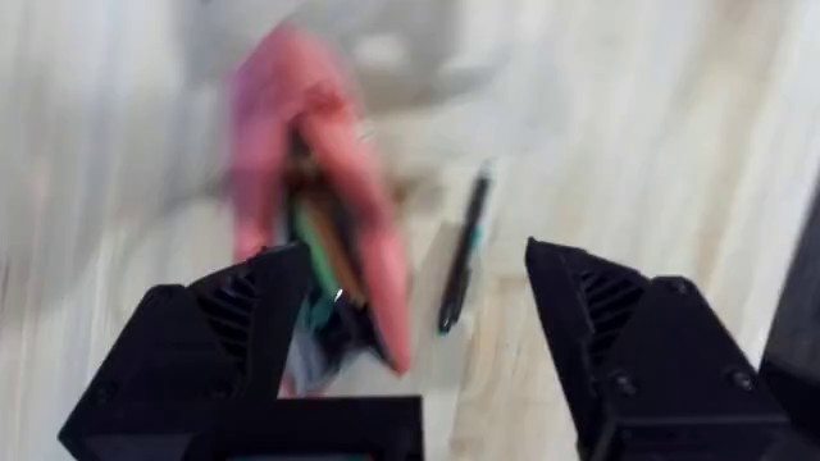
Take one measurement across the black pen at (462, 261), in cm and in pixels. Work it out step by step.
Actual size ≈ 13.8 cm
Opposite edges: (444, 333), (486, 168)
Apparent size = √((486 − 444)² + (333 − 168)²) = 170 px
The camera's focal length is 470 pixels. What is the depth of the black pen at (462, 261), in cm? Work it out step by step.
Distance = focal length × actual size ÷ apparent size = 470 × 13.8 ÷ 170 = 38.2 cm
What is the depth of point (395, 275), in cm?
29.8
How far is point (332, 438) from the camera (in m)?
0.104
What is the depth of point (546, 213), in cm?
39.2
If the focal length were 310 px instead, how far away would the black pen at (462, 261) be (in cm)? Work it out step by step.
Distance = focal length × actual size ÷ apparent size = 310 × 13.8 ÷ 170 = 25.2 cm
